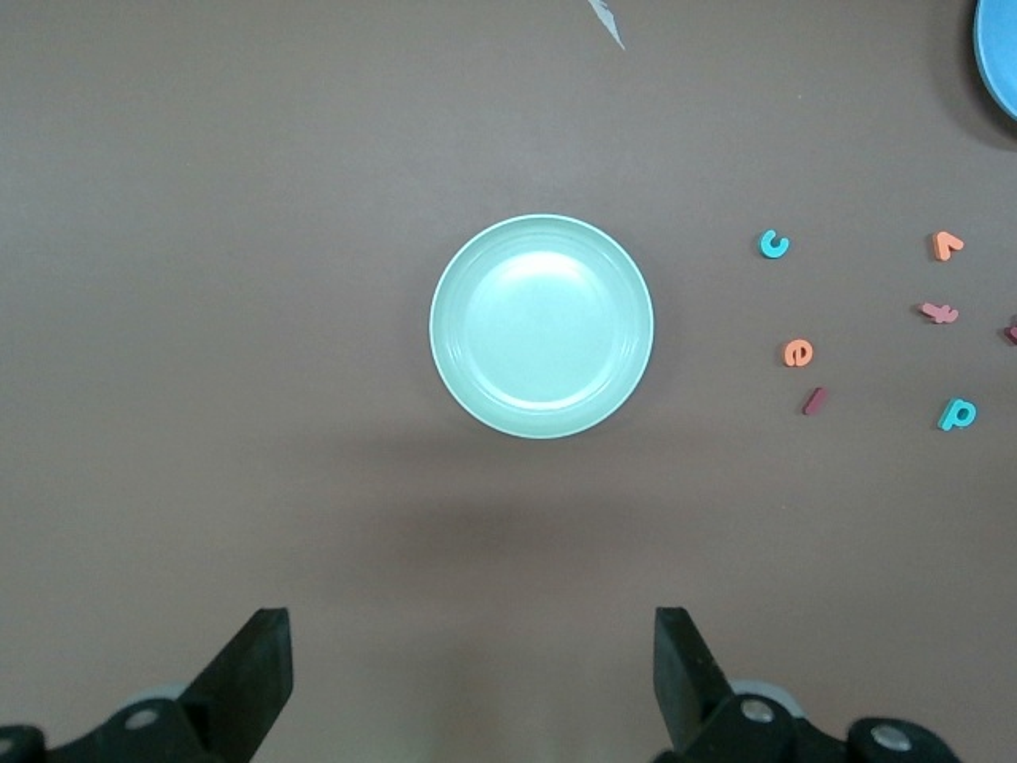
Judging by the image, how wide do you think the green plate at [542, 310] is? 19.5 cm
Depth estimate for the green plate at [542, 310], please. 55.6 cm
